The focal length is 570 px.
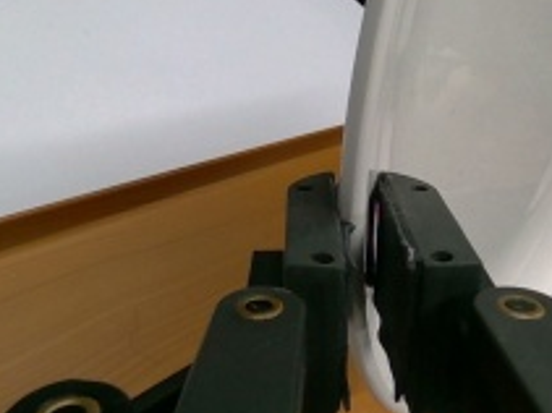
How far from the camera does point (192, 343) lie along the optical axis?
0.760 ft

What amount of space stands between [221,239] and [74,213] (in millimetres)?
68

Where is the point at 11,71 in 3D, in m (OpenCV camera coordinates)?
(-0.132, -0.068, 0.297)

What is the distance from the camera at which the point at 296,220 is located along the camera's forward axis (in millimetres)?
98

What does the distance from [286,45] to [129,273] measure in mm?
277

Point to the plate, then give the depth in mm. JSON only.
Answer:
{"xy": [508, 79], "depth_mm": 166}

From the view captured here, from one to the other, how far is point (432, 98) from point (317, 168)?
22.0cm

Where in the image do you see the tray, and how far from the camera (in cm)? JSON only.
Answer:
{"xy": [30, 341], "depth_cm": 20.4}

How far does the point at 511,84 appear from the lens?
16.8 centimetres

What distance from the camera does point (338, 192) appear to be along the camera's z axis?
0.104m

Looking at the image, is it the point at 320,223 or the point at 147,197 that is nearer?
the point at 320,223

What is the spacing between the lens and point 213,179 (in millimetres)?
302

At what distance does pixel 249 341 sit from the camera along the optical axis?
6.8 cm

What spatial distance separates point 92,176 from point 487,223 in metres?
0.180

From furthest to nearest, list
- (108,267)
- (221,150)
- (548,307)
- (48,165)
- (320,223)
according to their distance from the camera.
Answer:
(221,150), (48,165), (108,267), (320,223), (548,307)

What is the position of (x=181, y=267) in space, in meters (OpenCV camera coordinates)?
(-0.041, 0.027, 0.256)

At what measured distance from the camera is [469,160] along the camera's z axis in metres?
0.167

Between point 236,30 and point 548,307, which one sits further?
point 236,30

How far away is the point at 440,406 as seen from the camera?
8.3 cm
